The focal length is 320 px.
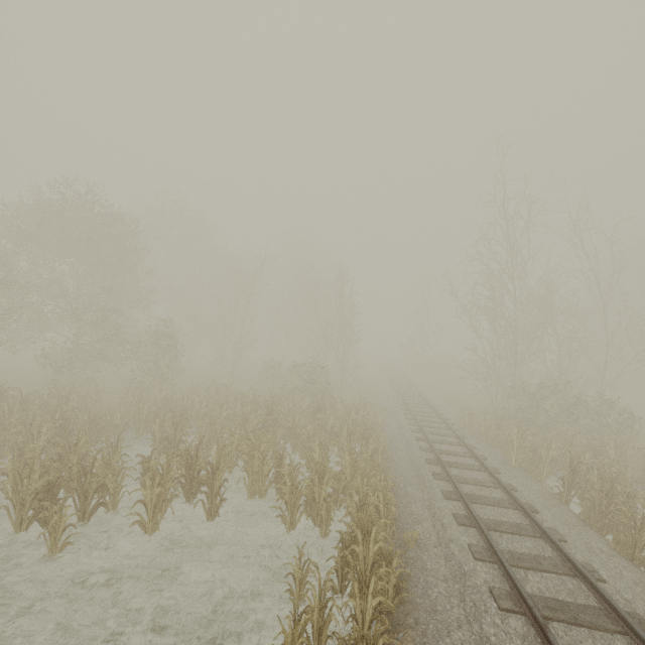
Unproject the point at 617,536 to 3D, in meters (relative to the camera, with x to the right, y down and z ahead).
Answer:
(7.38, 5.36, 8.07)

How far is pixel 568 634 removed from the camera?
517 cm

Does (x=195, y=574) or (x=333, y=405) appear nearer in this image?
(x=195, y=574)

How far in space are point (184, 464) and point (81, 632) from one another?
3721mm

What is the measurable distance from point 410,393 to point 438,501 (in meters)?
16.7

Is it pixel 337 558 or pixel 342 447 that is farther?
pixel 342 447

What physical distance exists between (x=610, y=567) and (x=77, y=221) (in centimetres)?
2512

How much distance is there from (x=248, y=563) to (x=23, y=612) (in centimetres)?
395

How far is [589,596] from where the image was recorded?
603 centimetres

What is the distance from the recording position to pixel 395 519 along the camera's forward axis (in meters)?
8.36

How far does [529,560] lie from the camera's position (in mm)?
6785

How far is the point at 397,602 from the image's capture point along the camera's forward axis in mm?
5914

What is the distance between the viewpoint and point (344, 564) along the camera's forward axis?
639 cm

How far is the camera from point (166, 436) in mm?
11031

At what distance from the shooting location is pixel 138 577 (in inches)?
261

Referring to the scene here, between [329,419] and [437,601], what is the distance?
8.27 meters

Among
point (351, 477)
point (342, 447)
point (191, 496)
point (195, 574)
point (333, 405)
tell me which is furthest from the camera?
point (333, 405)

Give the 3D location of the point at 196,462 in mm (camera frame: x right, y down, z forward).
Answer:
(-3570, 3939, 9102)

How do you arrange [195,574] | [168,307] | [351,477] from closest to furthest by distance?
[195,574], [351,477], [168,307]

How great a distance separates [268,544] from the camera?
26.1ft

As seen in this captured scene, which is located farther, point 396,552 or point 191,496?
point 191,496
